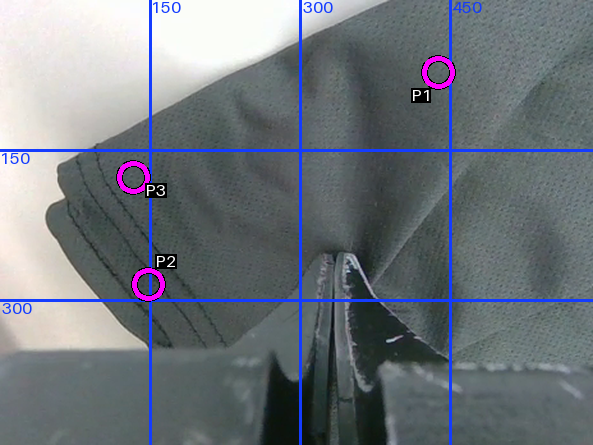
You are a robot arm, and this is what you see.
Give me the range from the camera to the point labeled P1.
12.7 cm.
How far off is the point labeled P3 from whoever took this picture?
15.6 cm.
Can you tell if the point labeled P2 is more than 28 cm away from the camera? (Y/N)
N.
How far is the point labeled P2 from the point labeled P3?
3.5 cm.
